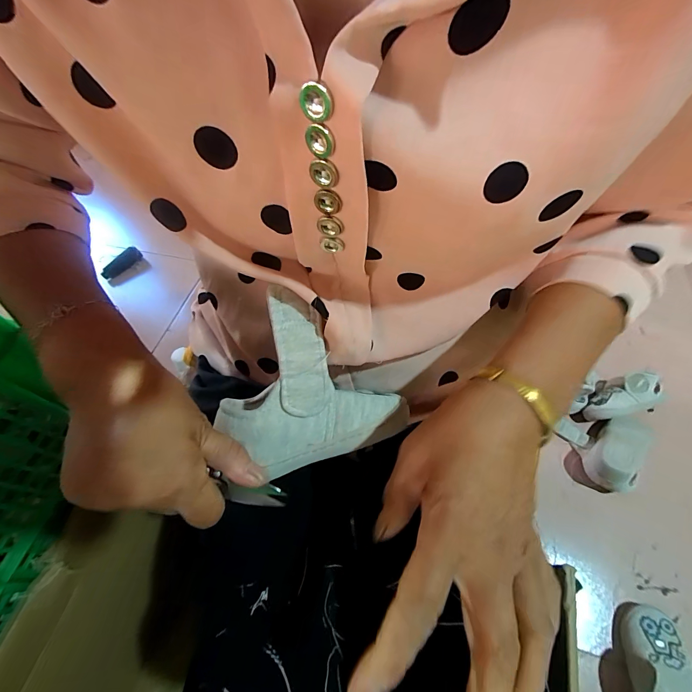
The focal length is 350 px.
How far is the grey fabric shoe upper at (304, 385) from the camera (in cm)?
25.0
